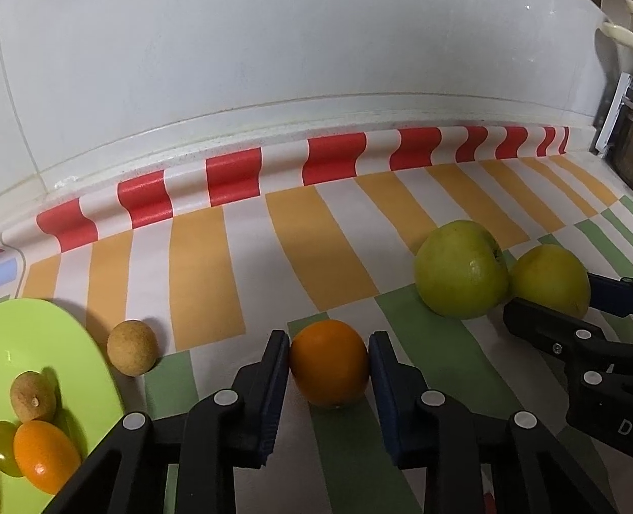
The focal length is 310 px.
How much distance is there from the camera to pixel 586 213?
9.05 inches

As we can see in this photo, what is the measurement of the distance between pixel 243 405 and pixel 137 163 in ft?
0.623

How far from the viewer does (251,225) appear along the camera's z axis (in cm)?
20.5

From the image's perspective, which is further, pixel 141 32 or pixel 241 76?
pixel 241 76

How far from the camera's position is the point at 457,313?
140 mm

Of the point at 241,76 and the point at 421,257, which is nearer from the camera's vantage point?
the point at 421,257

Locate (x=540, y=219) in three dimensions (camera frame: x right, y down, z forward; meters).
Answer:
(0.192, -0.033, 0.217)

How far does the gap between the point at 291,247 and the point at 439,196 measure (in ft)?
0.414

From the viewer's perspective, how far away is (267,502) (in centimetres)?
9.4

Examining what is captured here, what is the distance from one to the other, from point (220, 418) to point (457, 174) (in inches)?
10.55

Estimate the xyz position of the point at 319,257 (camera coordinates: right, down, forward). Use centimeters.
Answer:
(0.2, 0.0, 18.5)

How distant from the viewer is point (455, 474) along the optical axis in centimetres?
4.7

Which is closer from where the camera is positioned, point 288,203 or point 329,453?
point 329,453

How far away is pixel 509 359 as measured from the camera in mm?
135

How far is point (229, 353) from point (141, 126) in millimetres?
164

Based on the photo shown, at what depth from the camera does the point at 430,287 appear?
142mm

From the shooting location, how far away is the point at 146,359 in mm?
125

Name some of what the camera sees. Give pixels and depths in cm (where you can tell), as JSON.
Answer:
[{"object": "lime-green plate", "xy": [28, 342]}, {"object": "white tiled wall", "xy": [281, 42], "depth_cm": 17.5}, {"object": "orange", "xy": [329, 363], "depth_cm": 10.6}]
